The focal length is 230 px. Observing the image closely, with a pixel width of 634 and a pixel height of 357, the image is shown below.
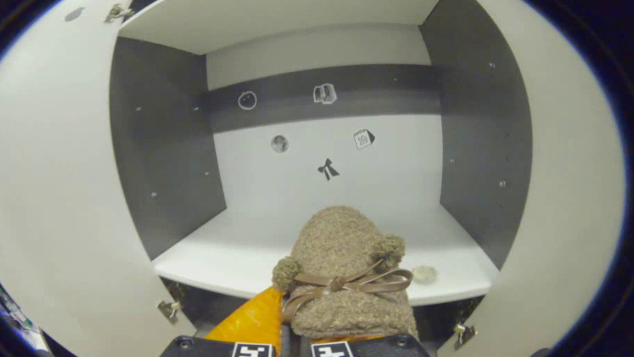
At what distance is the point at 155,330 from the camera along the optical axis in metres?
0.19

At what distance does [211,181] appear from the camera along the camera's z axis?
1.492ft

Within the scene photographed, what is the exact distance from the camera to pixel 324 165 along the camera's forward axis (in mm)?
461

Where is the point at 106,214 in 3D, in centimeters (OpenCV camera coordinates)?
(-26.0, 4.5, 18.0)

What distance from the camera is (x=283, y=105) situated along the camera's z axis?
0.44 metres

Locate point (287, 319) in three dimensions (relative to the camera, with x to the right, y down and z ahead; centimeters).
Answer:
(-1.2, 7.4, 8.3)

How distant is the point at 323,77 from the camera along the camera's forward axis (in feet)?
1.36

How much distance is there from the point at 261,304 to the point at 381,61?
1.589ft

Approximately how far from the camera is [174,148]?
0.34 m

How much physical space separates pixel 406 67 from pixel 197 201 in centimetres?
53.2

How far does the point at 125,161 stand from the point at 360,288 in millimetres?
332

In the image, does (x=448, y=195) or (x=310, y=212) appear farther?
(x=310, y=212)

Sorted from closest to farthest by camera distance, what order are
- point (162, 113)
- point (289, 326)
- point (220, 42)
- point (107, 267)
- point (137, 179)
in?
point (289, 326) < point (107, 267) < point (137, 179) < point (162, 113) < point (220, 42)

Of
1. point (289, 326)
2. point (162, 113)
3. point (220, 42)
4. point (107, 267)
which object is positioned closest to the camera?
point (289, 326)

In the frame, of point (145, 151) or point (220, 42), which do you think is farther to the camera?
point (220, 42)

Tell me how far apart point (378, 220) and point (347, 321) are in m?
0.35

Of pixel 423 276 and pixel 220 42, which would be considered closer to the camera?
pixel 423 276

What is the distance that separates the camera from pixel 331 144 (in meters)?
0.45

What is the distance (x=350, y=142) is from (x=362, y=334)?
0.41 metres

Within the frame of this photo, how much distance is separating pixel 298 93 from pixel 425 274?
421 mm

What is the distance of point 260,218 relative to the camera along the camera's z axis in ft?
1.49

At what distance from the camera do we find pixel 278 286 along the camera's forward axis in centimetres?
10.8

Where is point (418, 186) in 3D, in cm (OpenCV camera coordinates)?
(21.9, 1.5, 44.3)
